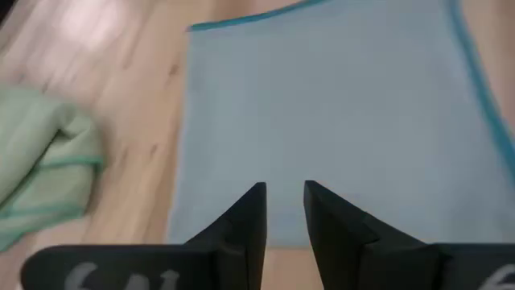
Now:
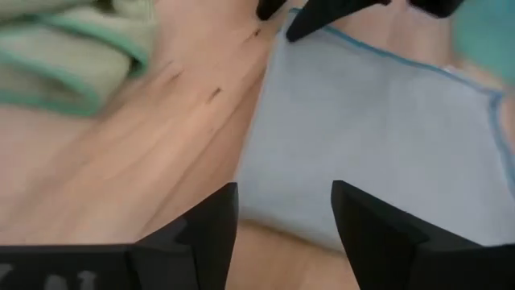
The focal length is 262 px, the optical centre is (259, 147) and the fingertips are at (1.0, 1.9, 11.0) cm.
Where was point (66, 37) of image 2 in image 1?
[51, 172]
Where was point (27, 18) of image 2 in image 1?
[33, 171]
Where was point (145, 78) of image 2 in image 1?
[107, 167]
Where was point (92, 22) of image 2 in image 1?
[56, 155]
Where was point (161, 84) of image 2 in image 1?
[118, 165]
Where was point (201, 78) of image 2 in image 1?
[141, 144]
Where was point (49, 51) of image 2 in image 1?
[45, 189]
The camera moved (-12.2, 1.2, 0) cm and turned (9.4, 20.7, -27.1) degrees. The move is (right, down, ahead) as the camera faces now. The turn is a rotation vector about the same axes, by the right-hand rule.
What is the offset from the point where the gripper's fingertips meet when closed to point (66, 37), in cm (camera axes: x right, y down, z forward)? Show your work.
Match in image 1: (51, 172)
Lens distortion: small
Without the rotation = (51, 172) rotated by (-9.4, -20.7, 27.1) degrees = (-166, 60)
Shift in x = -166 - 66 = -232 px
Pixels from centre = -166 - 259 = -425 px
Depth = (focal length · move right - pixels from centre · move ahead) / shift = (262 · (-12.2) - (-425) · 0) / (-232) = (-3196.4 - 0) / (-232) = -3196.4 / (-232) = 13.8 cm
Right of the camera ≈ -10.4 cm
Down from the camera ≈ -5.9 cm
Offset = (right, down, depth) - fingertips = (-10.4, -5.9, 13.8) - (1.0, 1.9, 11.0) = (-11.4, -7.8, 2.8) cm
Is that point where the fingertips would close? no
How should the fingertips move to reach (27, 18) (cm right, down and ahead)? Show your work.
Match in image 1: (33, 171)
Lens distortion: small
Without the rotation = (33, 171) rotated by (-9.4, -20.7, 27.1) degrees = (-202, 43)
Shift in x = -202 - 27 = -229 px
Pixels from centre = -202 - 259 = -461 px
Depth = (focal length · move right - pixels from centre · move ahead) / shift = (262 · (-12.2) - (-461) · 0) / (-229) = (-3196.4 - 0) / (-229) = -3196.4 / (-229) = 14.0 cm
Right of the camera ≈ -12.6 cm
Down from the camera ≈ -7.0 cm
Offset = (right, down, depth) - fingertips = (-12.6, -7.0, 14.0) - (1.0, 1.9, 11.0) = (-13.6, -8.9, 3.0) cm
Is that point where the fingertips would close? no
